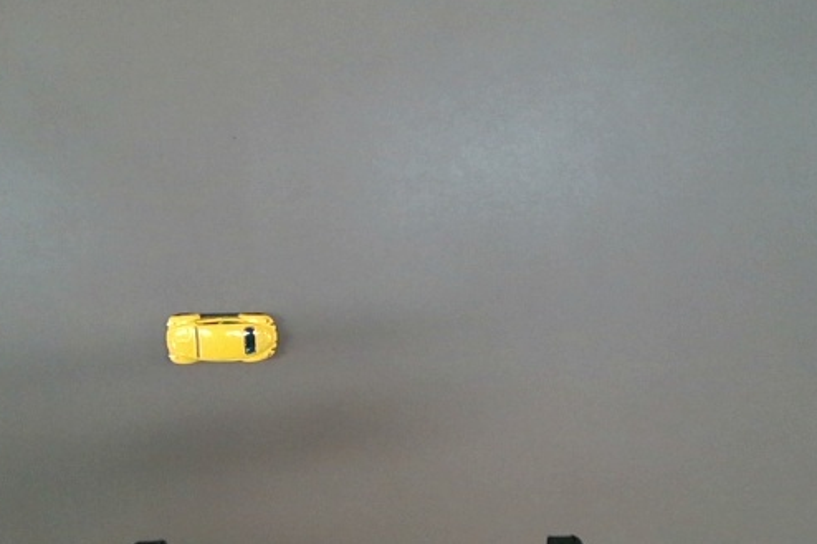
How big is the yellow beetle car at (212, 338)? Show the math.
Actual span ~ 10.1 cm
Edge pixels: (167, 338), (277, 338)
Apparent span = 277 - 167 = 110 px
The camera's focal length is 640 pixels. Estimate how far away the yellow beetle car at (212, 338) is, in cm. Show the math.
Distance = focal length * actual span / apparent span = 640 * 10.1 / 110 = 58.8 cm
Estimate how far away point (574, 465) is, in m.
0.641
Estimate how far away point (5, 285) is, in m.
0.620
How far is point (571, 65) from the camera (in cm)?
58.7
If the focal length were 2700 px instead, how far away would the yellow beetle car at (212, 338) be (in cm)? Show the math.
Distance = focal length * actual span / apparent span = 2700 * 10.1 / 110 = 247.9 cm
